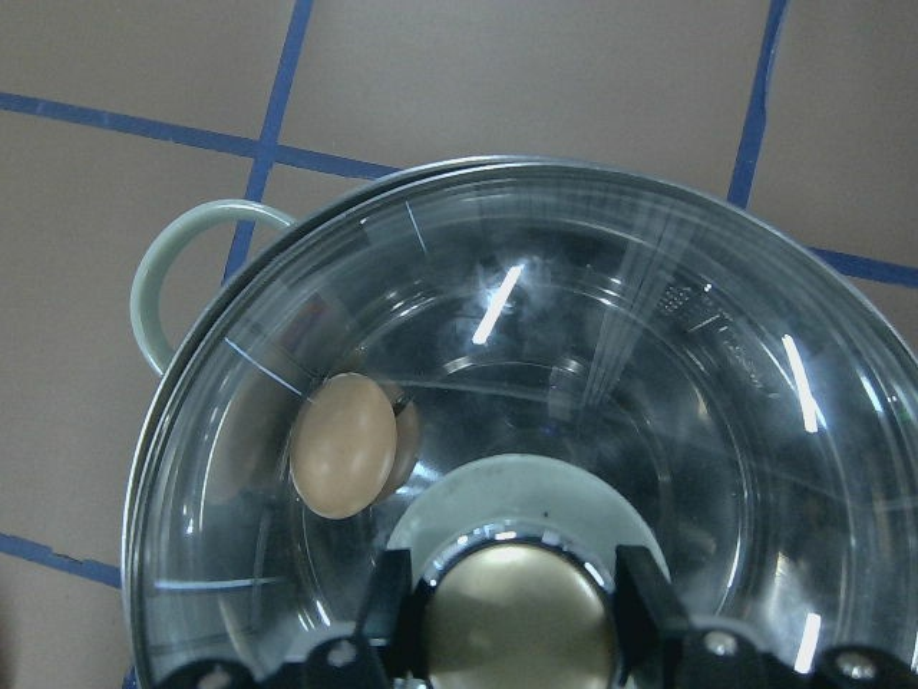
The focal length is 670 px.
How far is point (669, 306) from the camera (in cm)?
23.2
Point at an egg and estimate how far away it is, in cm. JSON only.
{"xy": [346, 434], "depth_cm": 26.4}
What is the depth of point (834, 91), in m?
0.326
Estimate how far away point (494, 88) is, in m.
0.347
